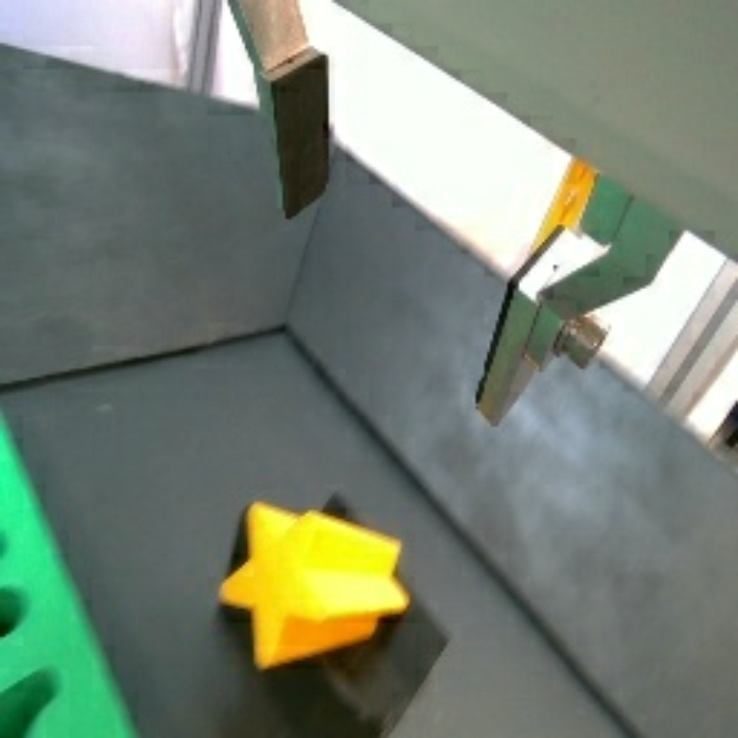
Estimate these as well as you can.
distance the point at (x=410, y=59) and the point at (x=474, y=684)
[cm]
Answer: about 63.9 centimetres
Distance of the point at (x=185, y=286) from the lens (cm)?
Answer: about 46.7 centimetres
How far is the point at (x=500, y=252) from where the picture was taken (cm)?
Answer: about 61.1 centimetres
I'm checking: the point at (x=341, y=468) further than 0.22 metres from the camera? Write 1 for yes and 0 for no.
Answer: 1
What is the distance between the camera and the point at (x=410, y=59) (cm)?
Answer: about 68.6 centimetres
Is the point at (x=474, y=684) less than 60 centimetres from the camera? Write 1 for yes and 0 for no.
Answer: 1
